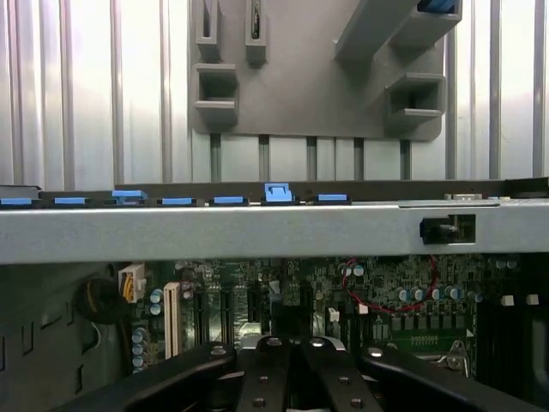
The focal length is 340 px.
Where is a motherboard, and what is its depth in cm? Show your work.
Pixel: (413, 304)
Edges: (132, 316), (476, 316)
Apparent size = 476 - 132 = 344 px
Real size ~ 27.3 cm
Distance from the camera = focal length * real size / apparent size = 340 * 27.3 / 344 = 27.0 cm
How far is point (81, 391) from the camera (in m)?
0.202
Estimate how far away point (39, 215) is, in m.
0.107
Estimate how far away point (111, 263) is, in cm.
24.5
